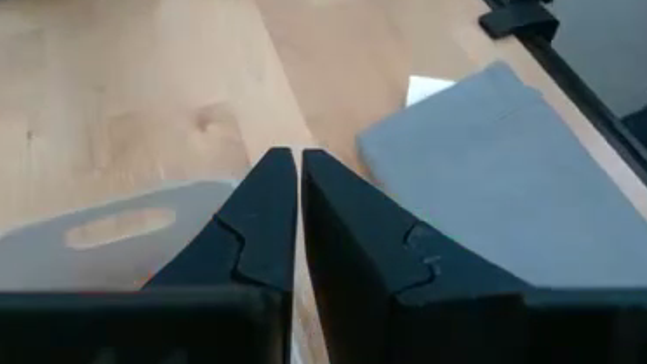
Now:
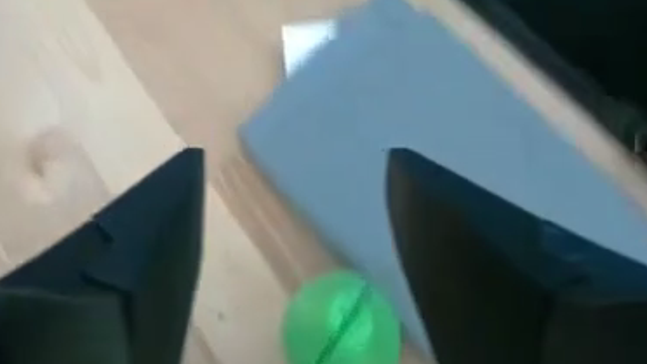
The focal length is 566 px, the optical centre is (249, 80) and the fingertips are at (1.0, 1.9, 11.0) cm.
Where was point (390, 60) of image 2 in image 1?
[493, 115]
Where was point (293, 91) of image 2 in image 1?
[406, 119]
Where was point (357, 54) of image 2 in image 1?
[466, 105]
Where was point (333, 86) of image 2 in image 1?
[440, 122]
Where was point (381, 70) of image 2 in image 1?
[483, 120]
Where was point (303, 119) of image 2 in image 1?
[410, 138]
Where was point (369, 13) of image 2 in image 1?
[483, 77]
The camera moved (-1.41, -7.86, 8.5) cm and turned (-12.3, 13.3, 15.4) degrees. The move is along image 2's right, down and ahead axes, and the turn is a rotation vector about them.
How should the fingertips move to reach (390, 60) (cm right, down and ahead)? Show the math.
Same point in image 1: (493, 115)
Lens distortion: small
Corrected for the turn = (493, 115) rotated by (12.3, -13.3, -15.4) degrees = (338, -51)
Parallax in y = -51 - 60 = -111 px
Pixels from centre = -51 - 80 = -131 px
Depth = (focal length * move down - pixels from centre * move ahead) / parallax = (566 * (-7.86) - (-131) * 8.5) / (-111) = (-4448.76 - (-1113.5)) / (-111) = -3335.26 / (-111) = 30.0 cm
Right of the camera = (x - centre x) * depth / focal length = (390 - 249) * 30.0 / 566 = 7.5 cm
Down from the camera = (y - centre y) * depth / focal length = (60 - 80) * 30.0 / 566 = -1.1 cm
Offset = (right, down, depth) - fingertips = (7.5, -1.1, 30.0) - (1.0, 1.9, 11.0) = (6.5, -3.0, 19.0) cm
Would closing now pinch that exact spot? no
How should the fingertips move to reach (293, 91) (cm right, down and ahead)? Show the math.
Same point in image 1: (406, 119)
Lens distortion: small
Corrected for the turn = (406, 119) rotated by (12.3, -13.3, -15.4) degrees = (261, -26)
Parallax in y = -26 - 91 = -117 px
Pixels from centre = -26 - 80 = -106 px
Depth = (focal length * move down - pixels from centre * move ahead) / parallax = (566 * (-7.86) - (-106) * 8.5) / (-117) = (-4448.76 - (-901)) / (-117) = -3547.76 / (-117) = 30.3 cm
Right of the camera = (x - centre x) * depth / focal length = (293 - 249) * 30.3 / 566 = 2.4 cm
Down from the camera = (y - centre y) * depth / focal length = (91 - 80) * 30.3 / 566 = 0.6 cm
Offset = (right, down, depth) - fingertips = (2.4, 0.6, 30.3) - (1.0, 1.9, 11.0) = (1.4, -1.3, 19.3) cm
Would closing now pinch that exact spot? no
